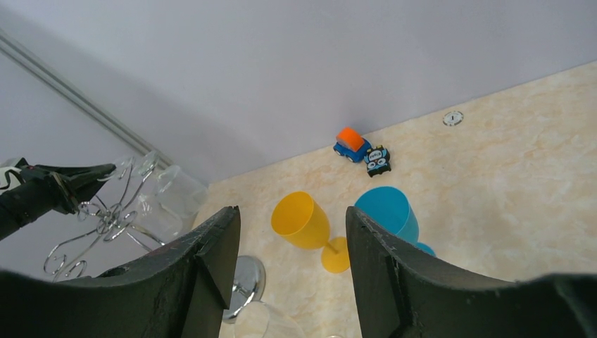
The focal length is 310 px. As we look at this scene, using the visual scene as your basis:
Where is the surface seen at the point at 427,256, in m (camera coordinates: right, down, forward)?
(0.037, 0.025, 0.088)

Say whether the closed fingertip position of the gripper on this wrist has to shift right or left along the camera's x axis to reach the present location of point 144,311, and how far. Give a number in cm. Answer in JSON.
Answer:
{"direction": "left", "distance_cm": 2.5}

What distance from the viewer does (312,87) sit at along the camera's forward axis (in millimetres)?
690

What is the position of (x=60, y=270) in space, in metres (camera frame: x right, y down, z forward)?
(-0.524, 0.219, 0.661)

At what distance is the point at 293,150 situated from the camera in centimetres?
85.5

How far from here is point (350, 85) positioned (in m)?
0.671

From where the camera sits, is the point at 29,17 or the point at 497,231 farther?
the point at 29,17

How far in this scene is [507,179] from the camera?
50.3cm

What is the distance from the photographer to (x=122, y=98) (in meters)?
0.799

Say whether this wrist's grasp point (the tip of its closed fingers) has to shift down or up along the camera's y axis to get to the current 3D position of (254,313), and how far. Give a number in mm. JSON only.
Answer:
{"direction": "down", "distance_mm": 150}

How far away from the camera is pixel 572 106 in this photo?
20.44 inches

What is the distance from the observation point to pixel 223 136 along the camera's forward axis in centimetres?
85.7

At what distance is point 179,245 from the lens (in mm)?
94

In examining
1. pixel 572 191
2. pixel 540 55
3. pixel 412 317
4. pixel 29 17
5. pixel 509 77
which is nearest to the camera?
pixel 412 317

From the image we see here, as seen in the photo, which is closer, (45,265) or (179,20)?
(179,20)

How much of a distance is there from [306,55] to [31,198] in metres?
0.542

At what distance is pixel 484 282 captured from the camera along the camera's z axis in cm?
6.5

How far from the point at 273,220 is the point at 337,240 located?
166 mm

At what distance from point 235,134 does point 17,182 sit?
18.41 inches

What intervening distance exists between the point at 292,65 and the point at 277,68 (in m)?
0.036

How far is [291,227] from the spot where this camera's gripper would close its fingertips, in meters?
0.382

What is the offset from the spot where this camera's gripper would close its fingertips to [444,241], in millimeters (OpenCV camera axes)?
(245, 95, 350)

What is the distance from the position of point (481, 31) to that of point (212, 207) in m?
0.806

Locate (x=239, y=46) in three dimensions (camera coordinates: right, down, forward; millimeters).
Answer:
(-124, -262, 637)

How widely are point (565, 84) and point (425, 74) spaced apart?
0.242 meters

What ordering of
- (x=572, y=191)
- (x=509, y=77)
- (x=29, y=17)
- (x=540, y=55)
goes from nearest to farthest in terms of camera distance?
(x=572, y=191) → (x=540, y=55) → (x=509, y=77) → (x=29, y=17)
